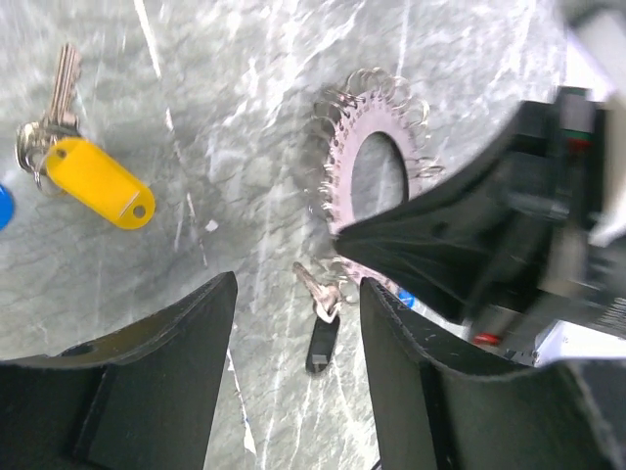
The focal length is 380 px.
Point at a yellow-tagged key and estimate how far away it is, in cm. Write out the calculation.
Location: (79, 166)
Edges: (85, 204), (115, 162)
Apparent span = sqrt((115 - 85)**2 + (204 - 162)**2) = 52 px
Real span ~ 2.2 cm
Distance from the camera = focal length * real span / apparent span = 380 * 2.2 / 52 = 16.1 cm
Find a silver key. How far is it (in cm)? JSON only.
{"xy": [327, 296], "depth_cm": 27.1}
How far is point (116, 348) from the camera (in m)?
0.076
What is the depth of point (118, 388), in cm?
6.2
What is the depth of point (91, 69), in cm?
15.9
